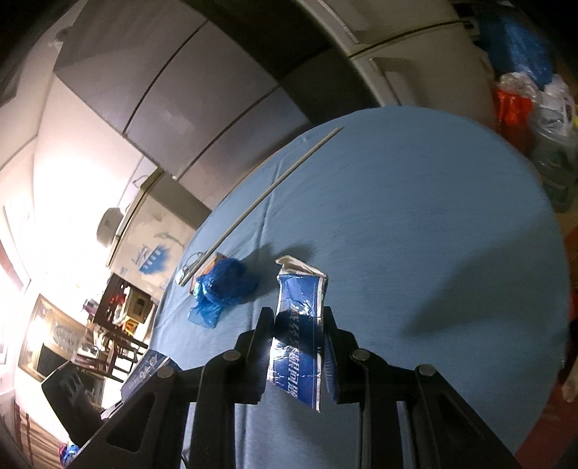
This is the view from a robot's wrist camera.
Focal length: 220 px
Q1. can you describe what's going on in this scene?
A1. black gripper fingers are holding a blue and white patterned item over a large blue-grey surface. a crumpled blue plastic-looking item and a long thin stick lie further back on the surface. the view is tilted, with cabinets along the top and a bright room with furniture off to the left.

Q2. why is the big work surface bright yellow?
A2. it isn't yellow, it's blue-grey

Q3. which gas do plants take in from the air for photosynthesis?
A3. carbon dioxide

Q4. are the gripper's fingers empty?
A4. no, they're holding something

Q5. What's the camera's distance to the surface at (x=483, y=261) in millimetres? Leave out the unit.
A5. 134

